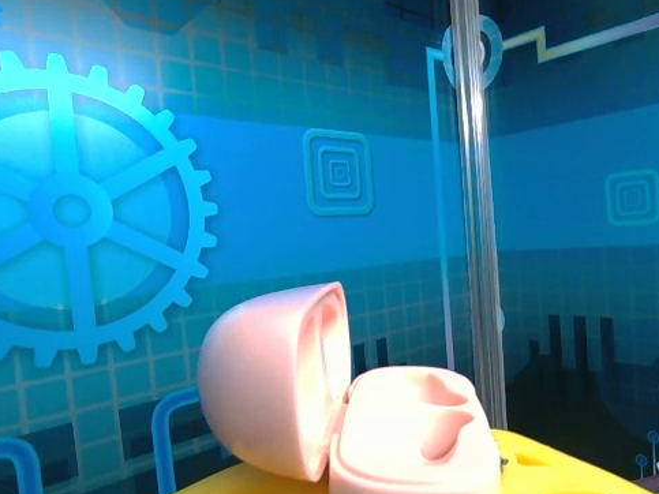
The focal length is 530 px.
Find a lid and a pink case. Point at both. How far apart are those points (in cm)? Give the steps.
Lid: pixel (274, 373), depth ~ 6.0 cm
Pink case: pixel (404, 437), depth ~ 6.8 cm
Offset across the image ~ 1.8 cm
Depth offset = 6.8 - 6.0 = 0.8 cm
Distance = sqrt(offset across the image**2 + depth offset**2) = sqrt(1.8**2 + 0.8**2) = 2.0 cm
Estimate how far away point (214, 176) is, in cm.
60.7
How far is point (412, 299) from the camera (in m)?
0.83
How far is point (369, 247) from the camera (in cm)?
76.8
